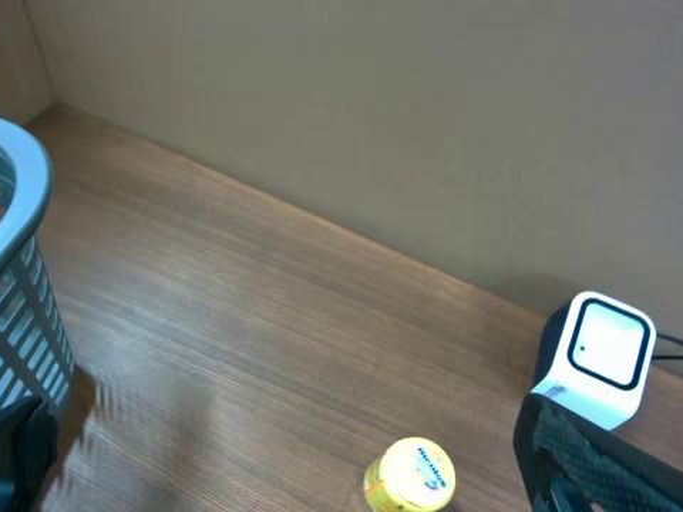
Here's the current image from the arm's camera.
Input: Am I, at my fingertips, closer than 8 inches to the can located at [409, 477]? Write 1 for yes and 0 for no.
Output: 0
